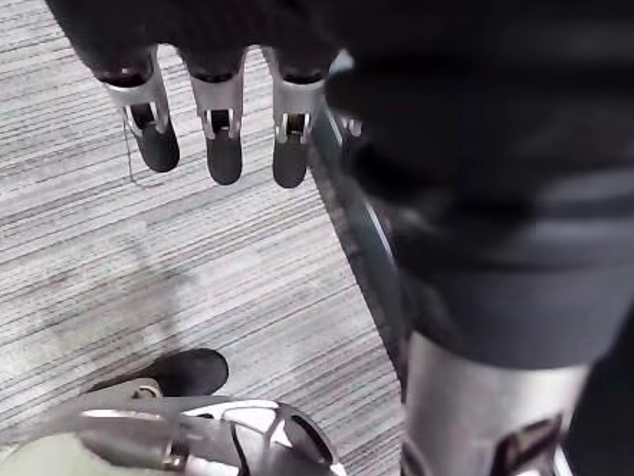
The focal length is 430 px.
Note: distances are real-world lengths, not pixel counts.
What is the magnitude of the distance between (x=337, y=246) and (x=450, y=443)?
578 millimetres

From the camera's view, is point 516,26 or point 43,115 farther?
point 43,115

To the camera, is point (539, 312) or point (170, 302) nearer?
point (539, 312)

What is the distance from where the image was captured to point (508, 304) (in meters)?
0.06

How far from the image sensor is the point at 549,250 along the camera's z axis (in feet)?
0.19

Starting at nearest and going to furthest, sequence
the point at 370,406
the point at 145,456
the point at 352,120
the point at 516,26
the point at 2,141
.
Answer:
the point at 516,26 → the point at 352,120 → the point at 145,456 → the point at 2,141 → the point at 370,406

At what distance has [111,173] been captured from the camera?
56.6 centimetres

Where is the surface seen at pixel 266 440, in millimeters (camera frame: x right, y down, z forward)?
(-15, 63, 130)

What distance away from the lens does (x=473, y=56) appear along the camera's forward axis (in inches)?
2.05

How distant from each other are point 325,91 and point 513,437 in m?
0.07

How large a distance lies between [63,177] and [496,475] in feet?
1.96

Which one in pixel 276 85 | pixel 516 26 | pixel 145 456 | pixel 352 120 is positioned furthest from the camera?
pixel 276 85

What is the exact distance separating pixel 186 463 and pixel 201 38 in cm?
10.0

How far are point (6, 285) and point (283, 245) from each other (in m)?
0.36

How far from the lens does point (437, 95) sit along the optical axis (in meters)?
0.06

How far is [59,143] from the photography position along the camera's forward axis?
55.0 cm

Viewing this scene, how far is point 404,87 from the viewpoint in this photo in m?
0.06

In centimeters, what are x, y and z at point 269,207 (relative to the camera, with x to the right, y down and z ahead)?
(-6.8, -4.3, 63.3)

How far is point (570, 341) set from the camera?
6.7cm

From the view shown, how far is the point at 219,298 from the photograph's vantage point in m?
0.58

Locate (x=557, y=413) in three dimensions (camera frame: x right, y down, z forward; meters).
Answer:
(0.040, 0.029, 0.074)

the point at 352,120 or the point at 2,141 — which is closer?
the point at 352,120

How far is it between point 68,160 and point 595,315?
2.014 feet
